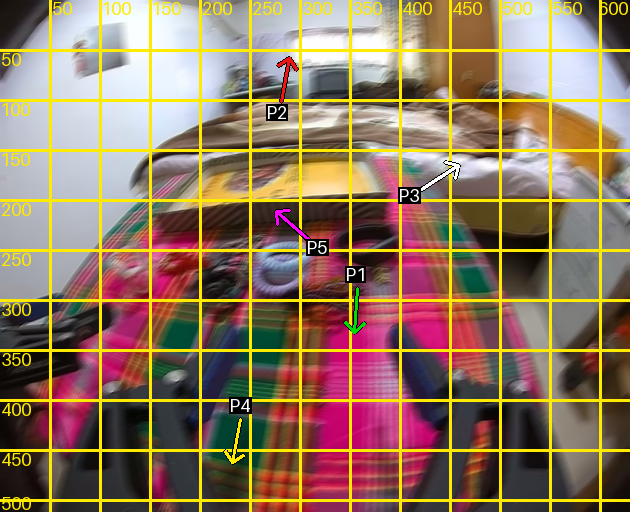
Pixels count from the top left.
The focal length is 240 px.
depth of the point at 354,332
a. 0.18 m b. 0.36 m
a.
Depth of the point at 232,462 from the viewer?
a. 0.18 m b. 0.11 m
b.
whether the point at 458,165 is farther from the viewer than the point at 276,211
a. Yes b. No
a.
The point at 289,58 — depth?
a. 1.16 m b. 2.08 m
b.
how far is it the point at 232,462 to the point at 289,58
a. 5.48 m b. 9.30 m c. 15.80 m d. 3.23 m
d.
